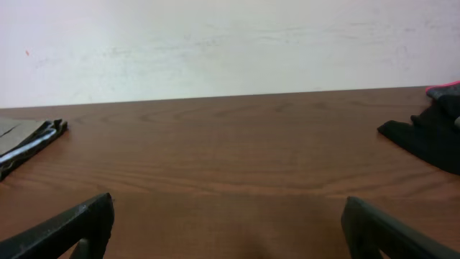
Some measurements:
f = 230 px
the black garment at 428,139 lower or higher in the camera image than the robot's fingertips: higher
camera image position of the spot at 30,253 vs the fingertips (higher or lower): lower
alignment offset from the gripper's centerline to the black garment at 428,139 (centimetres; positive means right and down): +31.0, +9.3
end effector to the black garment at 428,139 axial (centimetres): 25.0
